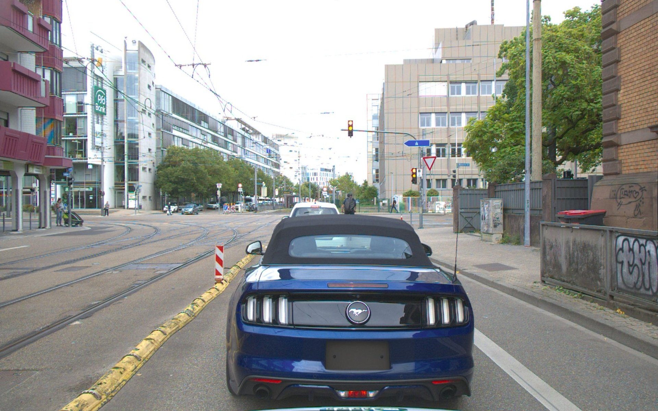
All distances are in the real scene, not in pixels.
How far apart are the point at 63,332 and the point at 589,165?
14.6 metres

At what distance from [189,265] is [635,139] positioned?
402 inches

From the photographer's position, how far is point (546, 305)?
8.36 meters

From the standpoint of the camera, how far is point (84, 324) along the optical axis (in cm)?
688

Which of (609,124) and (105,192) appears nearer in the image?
(609,124)

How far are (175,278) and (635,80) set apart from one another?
10.2 meters

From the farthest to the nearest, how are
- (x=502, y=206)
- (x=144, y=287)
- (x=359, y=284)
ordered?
1. (x=502, y=206)
2. (x=144, y=287)
3. (x=359, y=284)

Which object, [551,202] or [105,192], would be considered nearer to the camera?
[551,202]

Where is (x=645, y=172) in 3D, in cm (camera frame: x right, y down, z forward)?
(627, -56, 1114)

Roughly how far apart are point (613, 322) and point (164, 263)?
34.3ft

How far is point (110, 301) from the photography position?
863cm

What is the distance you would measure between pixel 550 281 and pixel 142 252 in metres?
11.9

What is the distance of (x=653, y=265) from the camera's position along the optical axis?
675cm

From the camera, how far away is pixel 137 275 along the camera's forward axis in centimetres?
1150

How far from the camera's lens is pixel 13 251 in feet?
59.1

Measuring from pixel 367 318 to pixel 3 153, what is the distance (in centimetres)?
2610

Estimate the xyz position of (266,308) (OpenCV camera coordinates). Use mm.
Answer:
(-451, 673, 3687)

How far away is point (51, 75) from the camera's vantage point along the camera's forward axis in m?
31.6

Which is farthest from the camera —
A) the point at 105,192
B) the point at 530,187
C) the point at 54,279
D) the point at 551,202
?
the point at 105,192

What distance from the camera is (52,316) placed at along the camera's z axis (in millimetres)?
7489

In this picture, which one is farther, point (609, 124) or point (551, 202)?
point (551, 202)

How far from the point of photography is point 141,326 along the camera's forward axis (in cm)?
686

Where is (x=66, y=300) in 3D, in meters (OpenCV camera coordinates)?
(-4.17, 1.47, 8.63)
